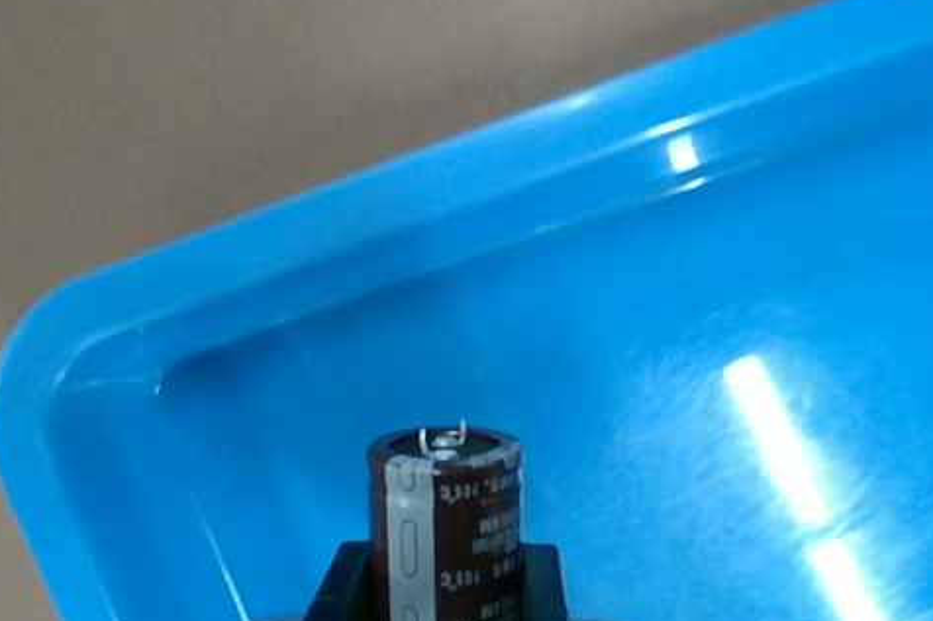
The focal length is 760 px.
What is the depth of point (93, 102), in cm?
18.3
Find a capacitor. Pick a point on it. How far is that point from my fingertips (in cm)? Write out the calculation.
Where the fingertips would meet: at (446, 614), depth ≈ 16.4 cm
Capacitor: at (445, 484), depth ≈ 12.7 cm
Ahead = object depth - fingertip depth = 12.7 - 16.4 = -3.7 cm
Right of the fingertips ≈ 0.2 cm
Down from the fingertips ≈ -3.6 cm
Total distance = √(ahead² + right² + down²) = √((-3.7)² + 0.2² + (-3.6)²) = 5.2 cm
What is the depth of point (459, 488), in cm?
12.7
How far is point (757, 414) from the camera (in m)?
0.180
